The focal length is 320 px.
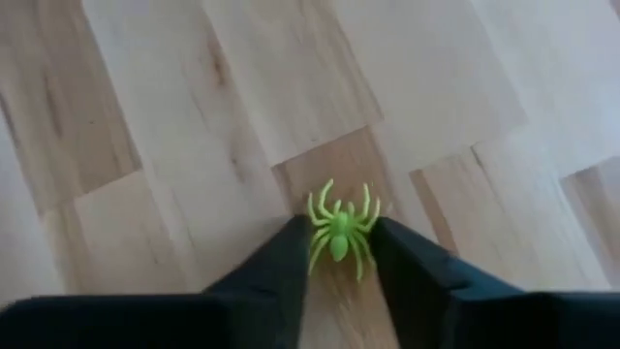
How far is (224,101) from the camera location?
0.361ft

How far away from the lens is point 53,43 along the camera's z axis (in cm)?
11.4

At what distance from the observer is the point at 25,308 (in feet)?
0.113

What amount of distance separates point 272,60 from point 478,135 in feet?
0.244

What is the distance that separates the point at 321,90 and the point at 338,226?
4.6 centimetres

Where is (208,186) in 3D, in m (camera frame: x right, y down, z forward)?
(-0.037, 0.004, 0.109)

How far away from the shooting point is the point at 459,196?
0.341 feet

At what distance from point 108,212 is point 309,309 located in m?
0.078

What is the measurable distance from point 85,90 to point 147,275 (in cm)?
7.0

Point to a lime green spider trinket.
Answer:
(339, 232)

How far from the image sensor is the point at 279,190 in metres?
0.107

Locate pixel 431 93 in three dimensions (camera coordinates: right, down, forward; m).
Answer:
(0.039, -0.027, 0.106)

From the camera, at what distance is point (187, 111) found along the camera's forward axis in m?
0.110

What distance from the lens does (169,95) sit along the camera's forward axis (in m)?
0.111

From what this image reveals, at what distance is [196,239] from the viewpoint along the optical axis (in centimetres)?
10.8
